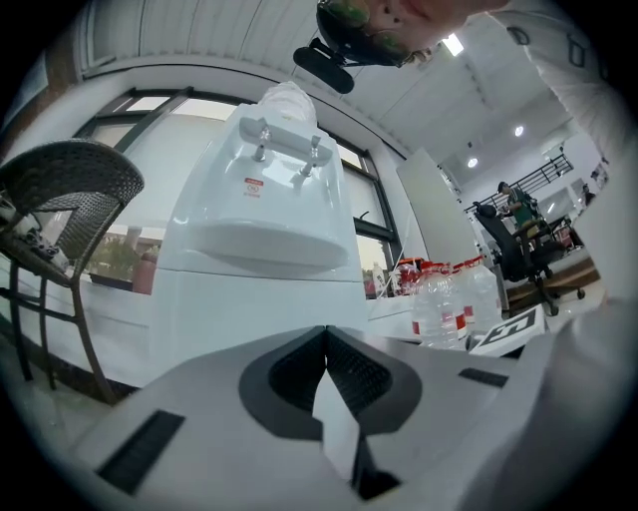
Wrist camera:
Tell me the distance between the camera and the small red label @ 253,186. Approx. 23.8 cm
Determine the distance from the spot at 354,297 to the small red label @ 253,186. Approx. 25.9 cm
Does the spot at 347,118 lie farther from the camera than the spot at 355,292? Yes
What distance separates the spot at 354,297 from the camera? Approx. 23.7 cm
Find out if the spot at 275,214 is farther than 50 cm from the camera No
Next, the distance between the spot at 295,232 and the spot at 355,292. Approx. 14.2 cm
